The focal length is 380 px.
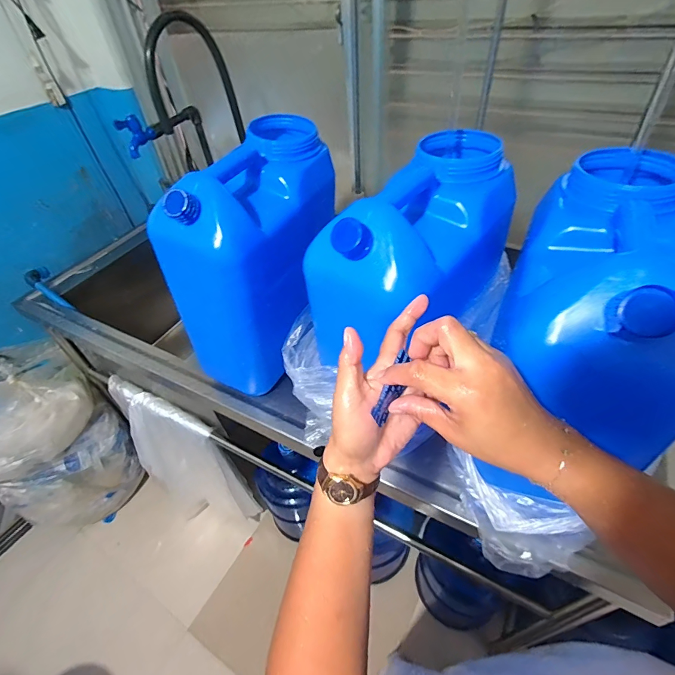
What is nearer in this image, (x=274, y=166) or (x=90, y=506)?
(x=274, y=166)

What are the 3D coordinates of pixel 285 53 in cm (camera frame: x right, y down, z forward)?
(-13.3, -73.1, 98.2)

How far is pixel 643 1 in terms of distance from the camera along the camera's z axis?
739 millimetres

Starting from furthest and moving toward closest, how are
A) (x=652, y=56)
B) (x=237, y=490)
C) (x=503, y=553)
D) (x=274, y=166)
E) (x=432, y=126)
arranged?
(x=237, y=490), (x=432, y=126), (x=652, y=56), (x=274, y=166), (x=503, y=553)

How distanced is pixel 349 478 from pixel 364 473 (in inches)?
0.61

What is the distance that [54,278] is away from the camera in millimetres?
1110

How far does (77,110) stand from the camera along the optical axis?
1.185m

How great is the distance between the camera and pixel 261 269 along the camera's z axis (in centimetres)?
55.5

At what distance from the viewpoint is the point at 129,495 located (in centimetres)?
149.3

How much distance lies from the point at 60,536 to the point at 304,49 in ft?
6.194

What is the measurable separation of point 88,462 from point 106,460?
60 millimetres

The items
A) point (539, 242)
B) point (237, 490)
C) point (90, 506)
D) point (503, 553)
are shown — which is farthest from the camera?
point (90, 506)

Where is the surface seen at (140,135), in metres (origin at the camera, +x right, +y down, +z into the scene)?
(-0.447, -0.459, 0.865)

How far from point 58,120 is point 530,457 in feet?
5.057

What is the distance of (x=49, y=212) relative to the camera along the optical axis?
1281 millimetres

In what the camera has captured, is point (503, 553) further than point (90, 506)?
No

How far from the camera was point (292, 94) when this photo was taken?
3.475 ft

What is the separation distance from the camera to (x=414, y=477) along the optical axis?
632 mm

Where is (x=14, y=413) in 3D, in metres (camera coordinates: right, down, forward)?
(-0.912, 0.213, 1.077)

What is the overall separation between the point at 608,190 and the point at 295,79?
0.912 metres

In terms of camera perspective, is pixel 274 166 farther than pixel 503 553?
Yes

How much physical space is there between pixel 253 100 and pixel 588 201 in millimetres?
1028

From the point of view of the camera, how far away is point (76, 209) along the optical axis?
4.323 feet
